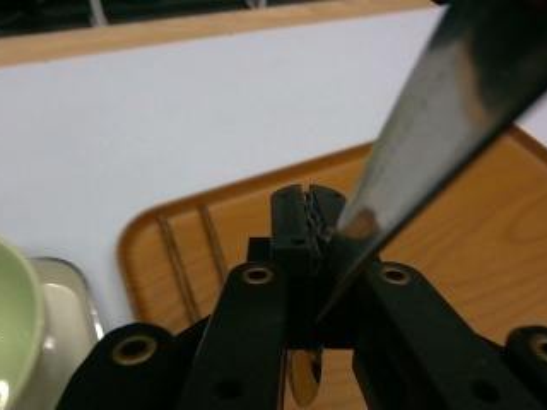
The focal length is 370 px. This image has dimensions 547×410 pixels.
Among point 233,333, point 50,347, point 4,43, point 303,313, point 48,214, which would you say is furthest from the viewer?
point 4,43

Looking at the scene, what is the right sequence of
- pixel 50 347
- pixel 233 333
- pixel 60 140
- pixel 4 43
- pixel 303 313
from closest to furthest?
pixel 233 333 < pixel 303 313 < pixel 50 347 < pixel 60 140 < pixel 4 43

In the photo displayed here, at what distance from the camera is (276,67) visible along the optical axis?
39.8 centimetres

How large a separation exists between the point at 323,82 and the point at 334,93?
0.019 meters

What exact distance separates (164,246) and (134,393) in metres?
0.194

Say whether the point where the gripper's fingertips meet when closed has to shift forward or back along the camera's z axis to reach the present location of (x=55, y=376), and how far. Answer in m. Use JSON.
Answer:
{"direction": "forward", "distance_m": 0.071}

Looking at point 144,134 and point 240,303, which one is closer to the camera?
point 240,303

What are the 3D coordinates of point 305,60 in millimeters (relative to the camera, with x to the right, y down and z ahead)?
(35, -162, 414)

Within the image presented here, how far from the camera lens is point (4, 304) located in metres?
0.184

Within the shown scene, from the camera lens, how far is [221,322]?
0.062 metres

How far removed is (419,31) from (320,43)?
0.520ft

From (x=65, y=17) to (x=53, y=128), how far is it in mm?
1537

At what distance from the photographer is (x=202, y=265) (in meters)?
0.232

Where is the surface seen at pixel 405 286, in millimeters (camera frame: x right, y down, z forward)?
(26, 16, 72)

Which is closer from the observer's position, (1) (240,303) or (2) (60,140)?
(1) (240,303)

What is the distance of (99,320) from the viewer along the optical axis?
208 mm

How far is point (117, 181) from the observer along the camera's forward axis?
0.274m

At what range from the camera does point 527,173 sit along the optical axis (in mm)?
332

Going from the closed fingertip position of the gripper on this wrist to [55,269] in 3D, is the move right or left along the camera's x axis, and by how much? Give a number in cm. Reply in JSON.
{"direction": "left", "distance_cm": 13.6}

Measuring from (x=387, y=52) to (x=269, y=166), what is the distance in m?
0.258

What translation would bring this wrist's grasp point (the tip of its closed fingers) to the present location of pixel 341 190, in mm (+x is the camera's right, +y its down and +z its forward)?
(43, -18, 175)

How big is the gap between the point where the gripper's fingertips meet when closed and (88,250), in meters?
0.179

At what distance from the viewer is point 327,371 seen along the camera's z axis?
20.0 centimetres

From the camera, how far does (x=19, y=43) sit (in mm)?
399

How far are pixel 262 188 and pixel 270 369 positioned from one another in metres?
0.229

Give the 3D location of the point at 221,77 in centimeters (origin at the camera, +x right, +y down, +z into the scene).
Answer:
(-5.3, -12.9, 37.4)

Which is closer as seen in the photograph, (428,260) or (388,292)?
(388,292)
